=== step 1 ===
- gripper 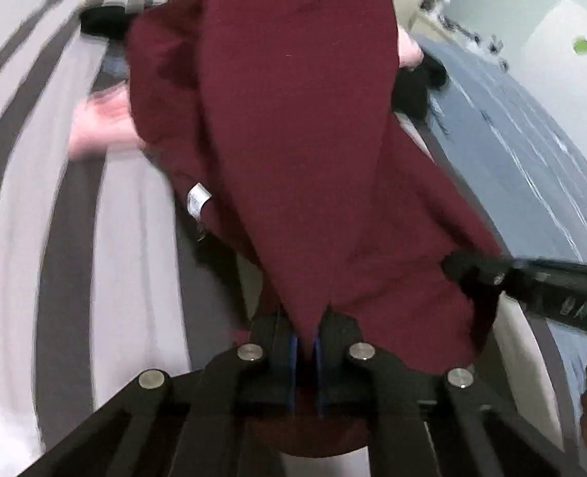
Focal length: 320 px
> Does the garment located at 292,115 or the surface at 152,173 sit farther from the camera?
the surface at 152,173
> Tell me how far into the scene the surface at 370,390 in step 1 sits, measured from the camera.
6.8 cm
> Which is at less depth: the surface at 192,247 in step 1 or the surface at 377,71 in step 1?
the surface at 377,71 in step 1
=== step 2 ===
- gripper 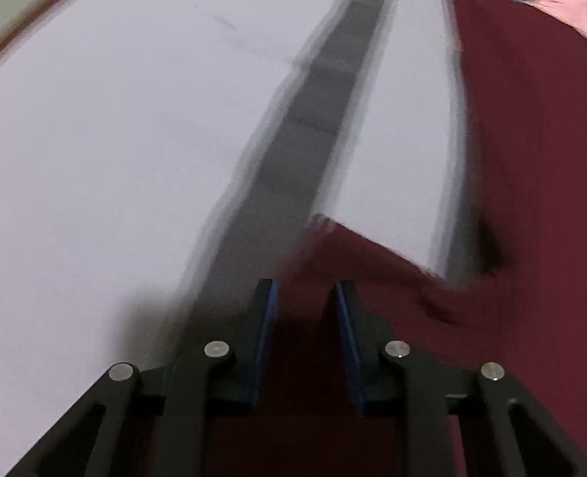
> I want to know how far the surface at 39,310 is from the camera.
10.1 cm
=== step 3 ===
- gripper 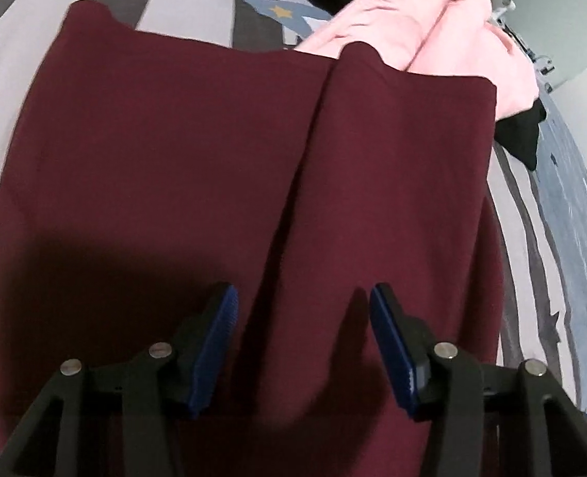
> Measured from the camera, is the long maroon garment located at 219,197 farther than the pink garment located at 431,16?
no
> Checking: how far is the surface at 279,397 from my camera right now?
11.4 cm
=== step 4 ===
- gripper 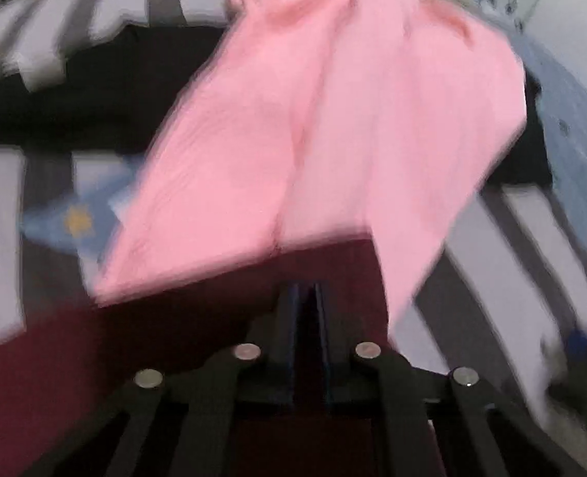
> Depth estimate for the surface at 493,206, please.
20.2 cm
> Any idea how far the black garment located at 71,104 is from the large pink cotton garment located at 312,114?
12.6 cm
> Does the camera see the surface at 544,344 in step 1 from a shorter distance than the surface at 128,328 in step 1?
no
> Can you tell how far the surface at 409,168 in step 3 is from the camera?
16.6 cm
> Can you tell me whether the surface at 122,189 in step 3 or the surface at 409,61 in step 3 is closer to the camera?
the surface at 122,189 in step 3
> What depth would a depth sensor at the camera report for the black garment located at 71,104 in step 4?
12.5 cm
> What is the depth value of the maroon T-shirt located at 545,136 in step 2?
15.4 cm
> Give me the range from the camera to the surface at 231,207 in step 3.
13.9 cm
